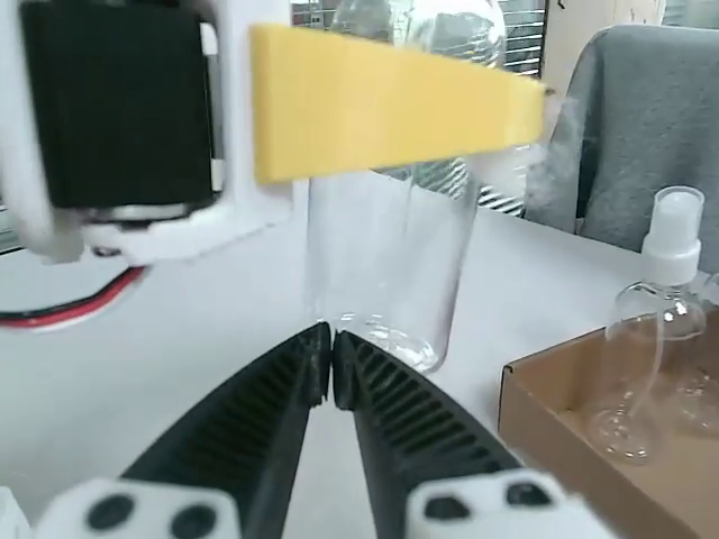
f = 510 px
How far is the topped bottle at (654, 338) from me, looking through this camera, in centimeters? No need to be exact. Close to 25 centimeters.
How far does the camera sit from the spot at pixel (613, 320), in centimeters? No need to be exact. The camera is 26 centimeters from the spot at pixel (613, 320).
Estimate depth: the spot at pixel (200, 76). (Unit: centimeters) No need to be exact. I'd estimate 7 centimeters.
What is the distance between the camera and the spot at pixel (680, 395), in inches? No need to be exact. I'd estimate 12 inches.
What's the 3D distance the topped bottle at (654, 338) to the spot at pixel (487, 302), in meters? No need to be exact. My estimate is 0.18 meters.
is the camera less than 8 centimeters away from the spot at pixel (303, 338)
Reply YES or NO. NO
